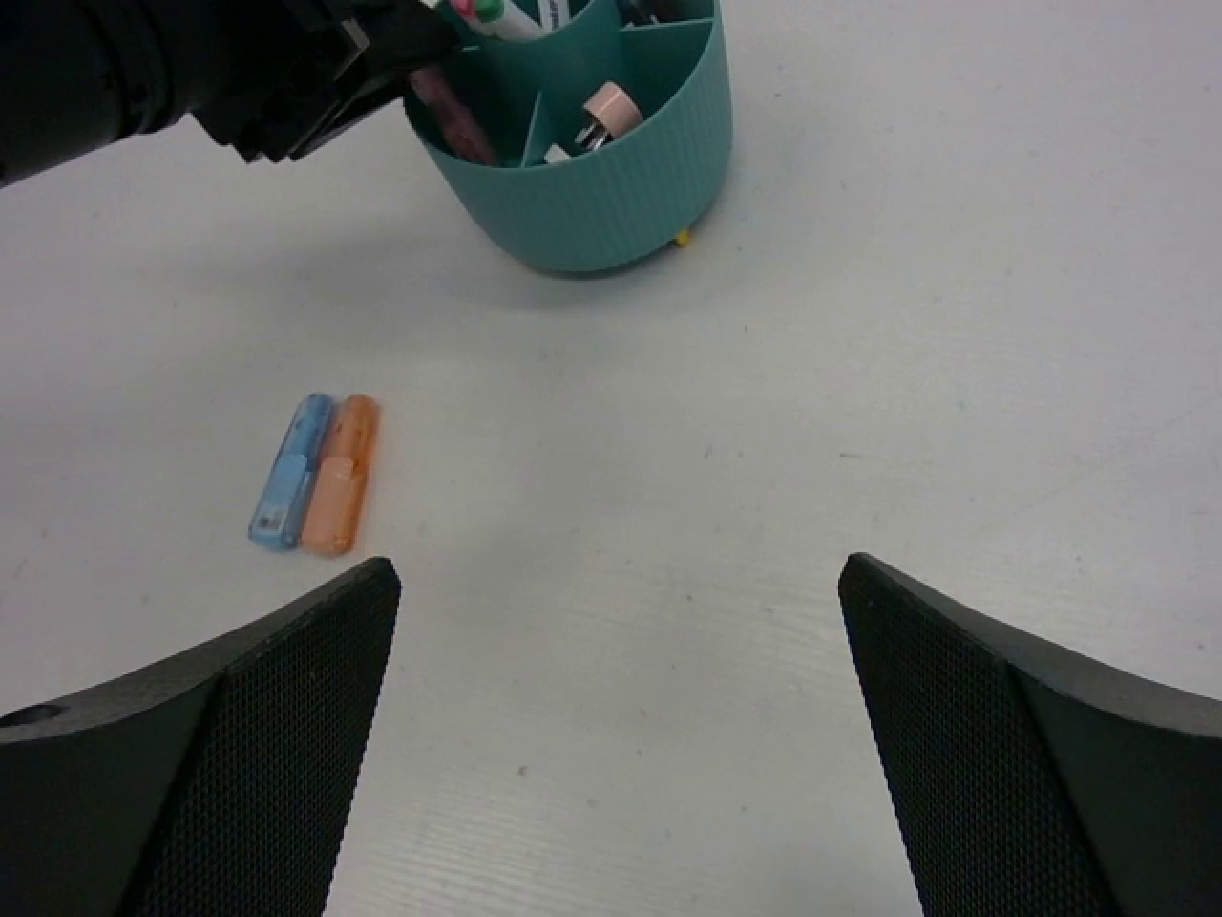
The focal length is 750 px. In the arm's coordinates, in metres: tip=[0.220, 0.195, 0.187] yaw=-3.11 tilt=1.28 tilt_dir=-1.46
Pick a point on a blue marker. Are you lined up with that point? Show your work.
Blue marker: at (277, 520)
Going straight down, the gripper lands at: (735, 674)
Gap right in the picture ≈ -0.220 m
Gap up in the picture ≈ 0.077 m
Picture right, in the arm's axes = (cos(yaw), sin(yaw)) = (cos(-3.11), sin(-3.11)) = (-1.000, -0.032)
Picture up, in the arm's axes = (-sin(yaw), cos(yaw)) = (0.032, -1.000)
Move = gap right × picture right + gap up × picture up = -0.220 × (-1.000, -0.032) + 0.077 × (0.032, -1.000) = (0.222, -0.070) m
Goal = tip + move = (0.220, 0.195) + (0.222, -0.070) = (0.442, 0.125) m
Distance to move = √(0.222² + (-0.070)²) = 0.233 m
Lined up (within 0.02 m)? 0.233 ≥ 0.02, so no
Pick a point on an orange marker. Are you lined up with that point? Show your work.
Orange marker: at (333, 516)
Going straight down, the gripper lands at: (735, 674)
Gap right in the picture ≈ -0.189 m
Gap up in the picture ≈ 0.077 m
Picture right, in the arm's axes = (cos(yaw), sin(yaw)) = (cos(-3.11), sin(-3.11)) = (-1.000, -0.032)
Picture up, in the arm's axes = (-sin(yaw), cos(yaw)) = (0.032, -1.000)
Move = gap right × picture right + gap up × picture up = -0.189 × (-1.000, -0.032) + 0.077 × (0.032, -1.000) = (0.191, -0.071) m
Goal = tip + move = (0.220, 0.195) + (0.191, -0.071) = (0.411, 0.124) m
Distance to move = √(0.191² + (-0.071)²) = 0.204 m
Lined up (within 0.02 m)? 0.204 ≥ 0.02, so no
